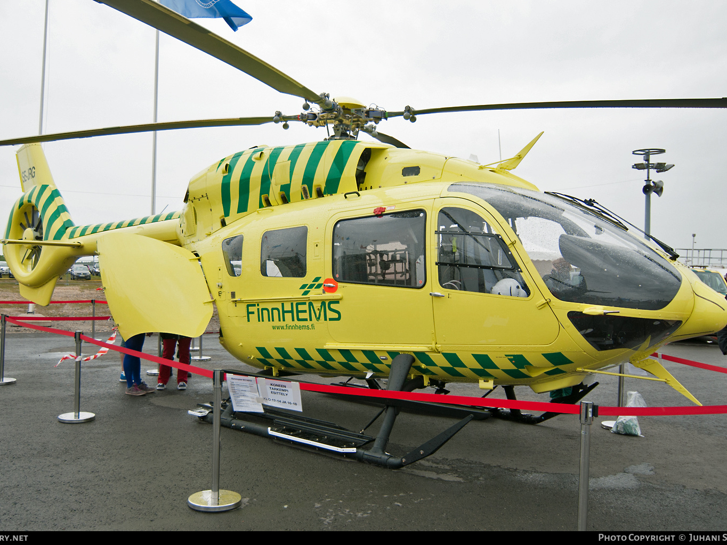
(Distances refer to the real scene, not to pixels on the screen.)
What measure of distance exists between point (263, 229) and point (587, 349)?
3.36 meters

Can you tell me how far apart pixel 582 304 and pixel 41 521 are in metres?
4.03

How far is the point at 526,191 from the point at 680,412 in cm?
211

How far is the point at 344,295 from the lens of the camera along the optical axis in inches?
186

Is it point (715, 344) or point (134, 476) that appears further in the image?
point (715, 344)

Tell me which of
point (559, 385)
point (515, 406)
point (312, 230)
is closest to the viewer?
point (515, 406)

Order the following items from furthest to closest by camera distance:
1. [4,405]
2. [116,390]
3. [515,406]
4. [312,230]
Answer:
[116,390] → [4,405] → [312,230] → [515,406]

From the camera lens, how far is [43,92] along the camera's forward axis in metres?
17.2

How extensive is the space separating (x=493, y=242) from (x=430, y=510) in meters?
2.06

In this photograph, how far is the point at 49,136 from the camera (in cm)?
569

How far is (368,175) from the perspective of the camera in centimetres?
529

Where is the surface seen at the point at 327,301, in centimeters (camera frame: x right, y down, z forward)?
(-34, 27, 483)

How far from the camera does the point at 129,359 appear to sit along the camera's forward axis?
283 inches

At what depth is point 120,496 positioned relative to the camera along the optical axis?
380 centimetres

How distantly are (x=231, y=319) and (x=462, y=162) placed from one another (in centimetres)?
301

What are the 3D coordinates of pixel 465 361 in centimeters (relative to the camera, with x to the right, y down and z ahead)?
(84, 73, 423)

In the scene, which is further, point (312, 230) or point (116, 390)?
point (116, 390)

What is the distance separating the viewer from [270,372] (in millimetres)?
5912

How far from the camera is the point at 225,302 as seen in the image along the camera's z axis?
5.75m

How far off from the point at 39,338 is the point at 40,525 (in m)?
11.7

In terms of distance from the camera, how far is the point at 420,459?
4.24 m

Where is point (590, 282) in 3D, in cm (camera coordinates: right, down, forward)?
(166, 7, 379)

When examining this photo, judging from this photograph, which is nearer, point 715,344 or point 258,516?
point 258,516
